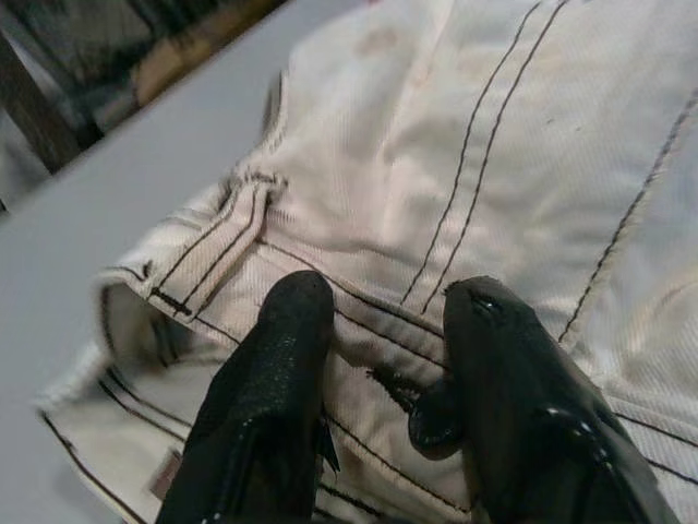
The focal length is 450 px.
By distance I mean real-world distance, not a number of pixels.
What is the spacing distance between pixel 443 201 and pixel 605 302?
4.2 cm

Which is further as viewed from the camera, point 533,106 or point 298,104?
point 298,104

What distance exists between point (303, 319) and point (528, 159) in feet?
0.20

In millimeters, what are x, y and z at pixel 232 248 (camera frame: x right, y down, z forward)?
(-31, -4, 113)

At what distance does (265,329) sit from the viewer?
0.249 feet

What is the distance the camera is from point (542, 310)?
95mm

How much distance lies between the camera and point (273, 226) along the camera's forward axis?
121mm

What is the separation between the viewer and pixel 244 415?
61 millimetres

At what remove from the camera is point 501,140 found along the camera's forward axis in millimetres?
104

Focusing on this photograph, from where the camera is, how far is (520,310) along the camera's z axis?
0.253 feet

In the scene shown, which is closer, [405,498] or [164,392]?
[405,498]

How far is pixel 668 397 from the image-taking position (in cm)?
8.3

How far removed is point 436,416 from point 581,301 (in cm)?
4.0

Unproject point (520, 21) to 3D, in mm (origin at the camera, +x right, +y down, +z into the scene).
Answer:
(45, -65, 118)

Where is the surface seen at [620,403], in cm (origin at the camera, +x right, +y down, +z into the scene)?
(5.2, 2.8, 8.6)

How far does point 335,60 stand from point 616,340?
11.5cm

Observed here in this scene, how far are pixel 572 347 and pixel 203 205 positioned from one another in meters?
0.10

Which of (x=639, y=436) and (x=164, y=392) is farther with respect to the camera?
(x=164, y=392)

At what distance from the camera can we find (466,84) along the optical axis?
0.12m

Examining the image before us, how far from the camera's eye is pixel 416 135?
0.390ft

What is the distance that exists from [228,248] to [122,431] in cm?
5.4
